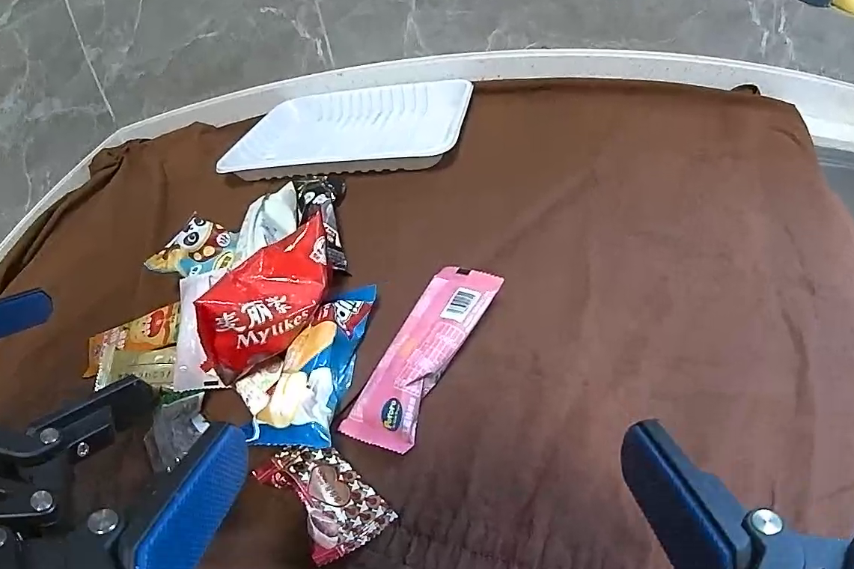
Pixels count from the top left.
In this photo, the way the white tray @ (x=395, y=126) must go, left or right, to reach the red pack @ (x=266, y=299) is left.
Measured along the camera's axes, the move that sends the red pack @ (x=266, y=299) to where the pink pack @ (x=383, y=417) is comes to 6.9 cm right, 6.5 cm down and 0.9 cm back.
Along the image's vertical axis, the white tray @ (x=395, y=126) is displaced from the pink pack @ (x=383, y=417) in this direction: up.
With the pink pack @ (x=383, y=417) as reference, camera depth of the white tray @ (x=395, y=126): farther.
